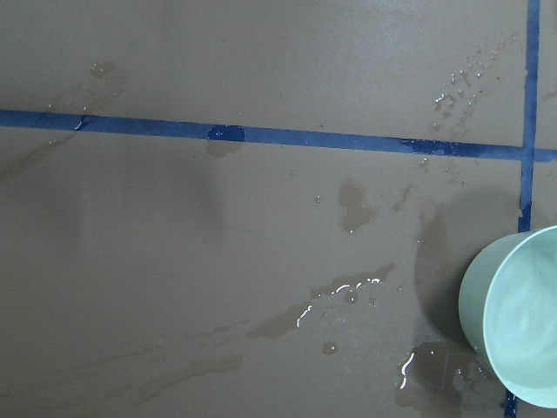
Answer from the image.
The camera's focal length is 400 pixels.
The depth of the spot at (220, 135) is 260 mm.
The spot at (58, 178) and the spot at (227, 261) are 114 mm apart.
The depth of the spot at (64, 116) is 244 mm.
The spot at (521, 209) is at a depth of 298 mm.
